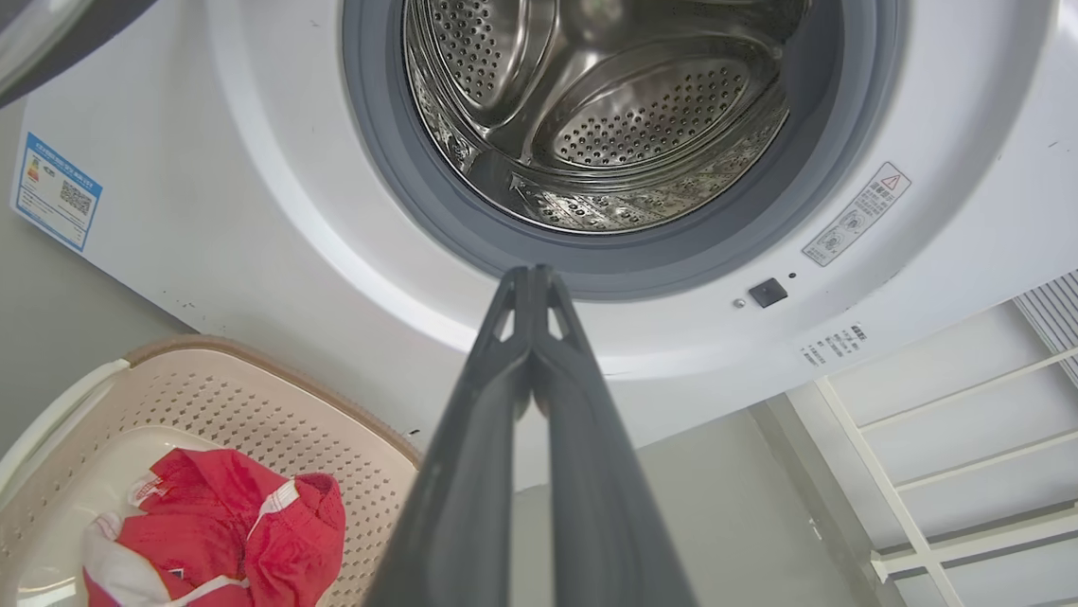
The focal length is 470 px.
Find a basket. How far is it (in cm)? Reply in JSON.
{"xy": [194, 395], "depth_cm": 40.7}
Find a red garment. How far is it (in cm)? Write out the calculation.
Location: (236, 532)
Endpoints: (89, 527), (344, 527)
Apparent span = 344 - 89 = 255 px
Actual span ~ 19.6 cm
Distance = focal length * actual span / apparent span = 470 * 19.6 / 255 = 36.1 cm
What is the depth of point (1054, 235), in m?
0.292
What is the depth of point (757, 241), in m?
0.346
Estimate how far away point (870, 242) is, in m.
0.333
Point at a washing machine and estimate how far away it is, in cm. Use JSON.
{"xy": [787, 122], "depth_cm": 33.9}
